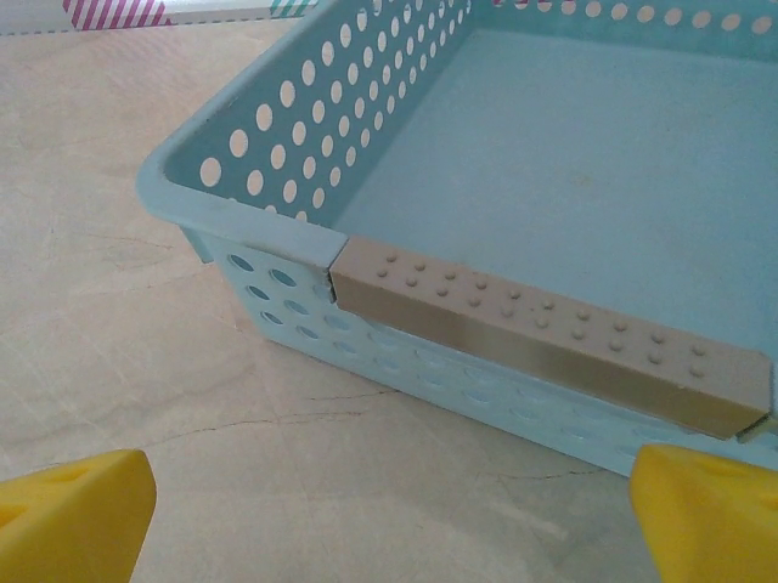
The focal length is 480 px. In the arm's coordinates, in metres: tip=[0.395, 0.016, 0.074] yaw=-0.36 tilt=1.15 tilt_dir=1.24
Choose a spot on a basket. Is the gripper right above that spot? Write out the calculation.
Basket: at (501, 209)
Spot straight below the gripper: (402, 545)
Error right in the picture ≈ 0.049 m
Error up in the picture ≈ 0.137 m
Picture right, in the arm's axes = (cos(yaw), sin(yaw)) = (cos(-0.36), sin(-0.36)) = (0.936, -0.352)
Picture up, in the arm's axes = (-sin(yaw), cos(yaw)) = (0.352, 0.936)
Move = error right * picture right + error up * picture up = 0.049 * (0.936, -0.352) + 0.137 * (0.352, 0.936) = (0.094, 0.111) m
Target = tip + move = (0.395, 0.016) + (0.094, 0.111) = (0.489, 0.127) m
Distance to move = sqrt(0.094^2 + 0.111^2) = 0.145 m
Lined up (within 0.02 m)? 0.145 >= 0.02, so no
